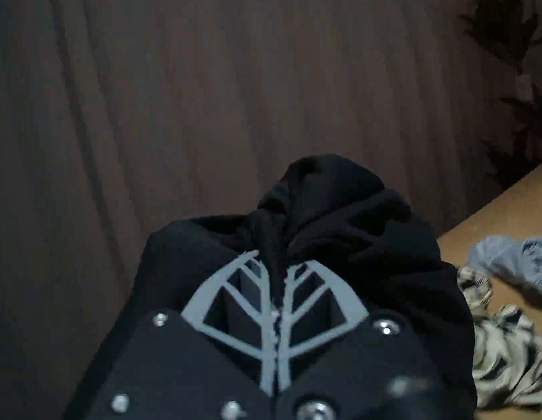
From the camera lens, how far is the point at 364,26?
3.780 feet

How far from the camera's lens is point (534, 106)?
4.117ft

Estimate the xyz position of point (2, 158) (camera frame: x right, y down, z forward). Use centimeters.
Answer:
(-65.5, -11.1, 70.8)

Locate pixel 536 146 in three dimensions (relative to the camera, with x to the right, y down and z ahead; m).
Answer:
(1.239, -0.268, 1.318)

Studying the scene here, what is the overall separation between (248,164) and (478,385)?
2.673 feet

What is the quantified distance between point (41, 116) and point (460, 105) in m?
1.69

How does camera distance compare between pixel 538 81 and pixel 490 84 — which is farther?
pixel 490 84

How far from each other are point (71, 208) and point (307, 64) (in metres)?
0.88

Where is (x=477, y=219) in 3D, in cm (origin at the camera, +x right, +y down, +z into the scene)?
(48.6, 3.1, 72.2)

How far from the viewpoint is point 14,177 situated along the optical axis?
0.73 m

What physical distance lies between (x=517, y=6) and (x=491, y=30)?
0.17 meters

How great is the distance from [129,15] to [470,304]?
1.01 metres

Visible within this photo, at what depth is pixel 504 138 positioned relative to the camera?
1.65m

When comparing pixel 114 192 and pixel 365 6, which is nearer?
pixel 114 192

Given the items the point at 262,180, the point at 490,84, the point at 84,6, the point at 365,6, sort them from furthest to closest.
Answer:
the point at 490,84 > the point at 365,6 > the point at 262,180 > the point at 84,6

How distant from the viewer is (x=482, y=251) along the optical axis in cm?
53.1

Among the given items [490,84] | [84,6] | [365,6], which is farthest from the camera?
[490,84]

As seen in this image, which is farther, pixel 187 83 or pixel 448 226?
pixel 448 226

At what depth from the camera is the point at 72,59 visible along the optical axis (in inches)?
29.03

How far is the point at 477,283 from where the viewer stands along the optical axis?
1.315ft

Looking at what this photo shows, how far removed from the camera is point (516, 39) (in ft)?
3.74

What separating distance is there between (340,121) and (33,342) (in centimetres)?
117.9

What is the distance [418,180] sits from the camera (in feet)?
4.48
